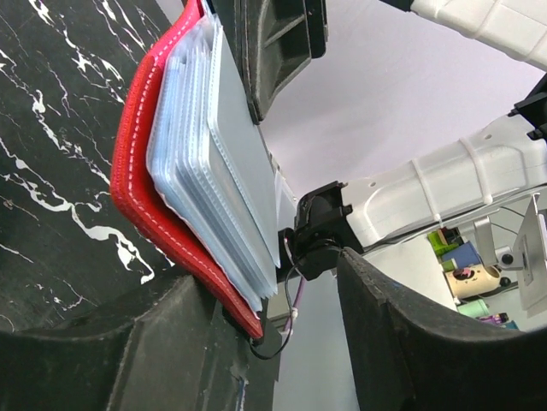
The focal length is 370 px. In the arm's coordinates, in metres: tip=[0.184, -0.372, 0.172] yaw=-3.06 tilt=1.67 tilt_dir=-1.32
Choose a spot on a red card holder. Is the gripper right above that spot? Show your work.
Red card holder: pixel (138, 201)
Going straight down, the gripper lands at: (19, 355)
Gap right in the image ≈ -0.061 m (as if seen from straight overhead; perspective puts the point's pixel right of the landing spot)
Gap up in the image ≈ -0.033 m (as if seen from straight overhead; perspective puts the point's pixel above the landing spot)
Image right, in the arm's axes = (cos(yaw), sin(yaw)) = (cos(-3.06), sin(-3.06)) = (-0.997, -0.082)
Image up, in the arm's axes = (-sin(yaw), cos(yaw)) = (0.082, -0.997)
Move = gap right × image right + gap up × image up = -0.061 × (-0.997, -0.082) + (-0.033) × (0.082, -0.997) = (0.058, 0.038) m
New position = tip + move = (0.184, -0.372) + (0.058, 0.038) = (0.242, -0.334) m
Distance to move = √(0.058² + 0.038²) = 0.069 m
Lined up (within 0.02 m)? 0.069 ≥ 0.02, so no
